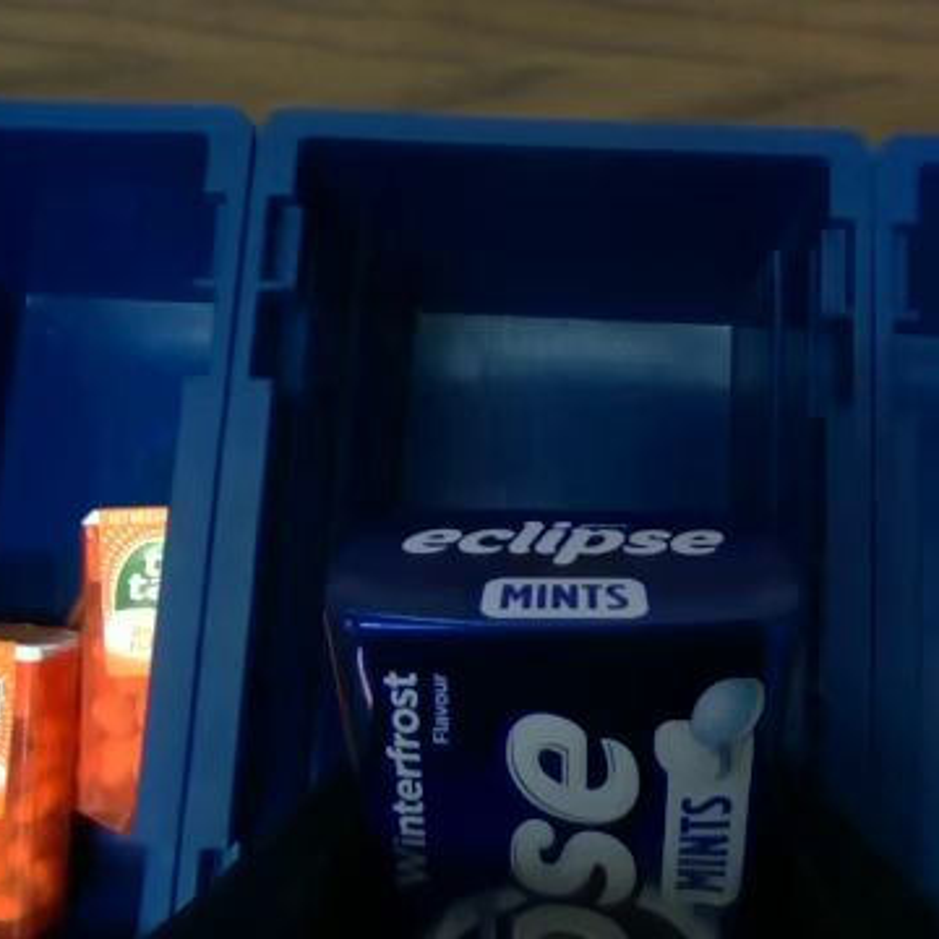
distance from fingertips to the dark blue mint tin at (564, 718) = 0.036 metres
